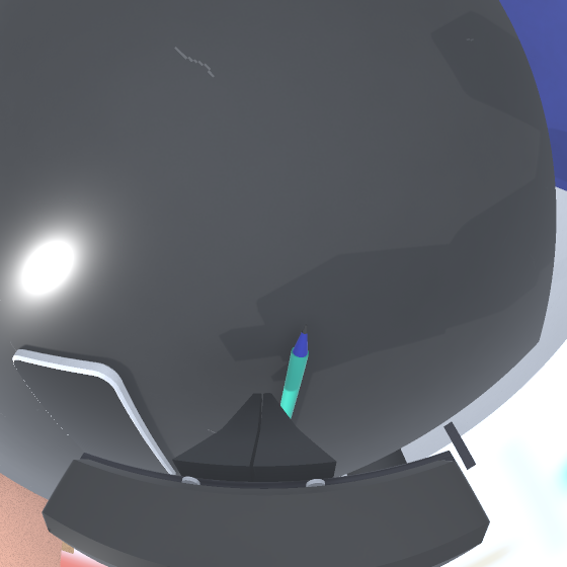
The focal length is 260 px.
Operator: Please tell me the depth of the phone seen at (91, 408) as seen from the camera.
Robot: Roughly 102 mm.
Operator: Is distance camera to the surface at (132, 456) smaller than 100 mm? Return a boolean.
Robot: false
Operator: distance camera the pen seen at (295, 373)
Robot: The camera is 104 mm from the pen seen at (295, 373).
